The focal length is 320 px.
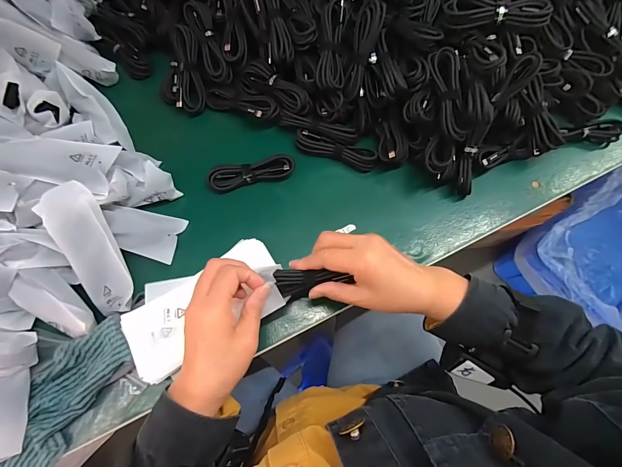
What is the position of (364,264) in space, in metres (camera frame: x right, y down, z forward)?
(0.049, 0.028, 0.296)

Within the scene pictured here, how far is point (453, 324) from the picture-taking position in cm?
31.2

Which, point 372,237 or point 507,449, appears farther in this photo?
point 372,237

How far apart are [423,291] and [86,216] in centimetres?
35.9

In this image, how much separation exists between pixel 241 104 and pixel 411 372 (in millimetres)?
424

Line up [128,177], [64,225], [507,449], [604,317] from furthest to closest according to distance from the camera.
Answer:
[604,317] → [128,177] → [64,225] → [507,449]

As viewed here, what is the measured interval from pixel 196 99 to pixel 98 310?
0.971ft

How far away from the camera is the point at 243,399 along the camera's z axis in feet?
1.524

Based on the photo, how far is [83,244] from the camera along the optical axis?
0.354m

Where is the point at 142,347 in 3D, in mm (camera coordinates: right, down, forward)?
(-177, 120, 341)

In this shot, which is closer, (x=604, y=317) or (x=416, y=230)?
(x=416, y=230)

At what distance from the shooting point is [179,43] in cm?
44.2

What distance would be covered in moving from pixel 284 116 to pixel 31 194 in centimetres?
30.6

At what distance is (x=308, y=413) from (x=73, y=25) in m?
0.598

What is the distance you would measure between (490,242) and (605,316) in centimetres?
35.0

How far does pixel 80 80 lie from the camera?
428mm

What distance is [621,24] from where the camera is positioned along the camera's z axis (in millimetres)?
420

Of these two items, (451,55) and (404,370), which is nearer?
(451,55)

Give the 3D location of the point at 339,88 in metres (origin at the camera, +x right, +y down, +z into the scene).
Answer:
(0.035, -0.182, 0.409)

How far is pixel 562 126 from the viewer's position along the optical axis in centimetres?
45.5

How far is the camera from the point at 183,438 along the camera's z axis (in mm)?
266

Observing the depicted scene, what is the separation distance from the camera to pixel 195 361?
278mm

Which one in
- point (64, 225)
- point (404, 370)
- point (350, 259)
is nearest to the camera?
point (350, 259)
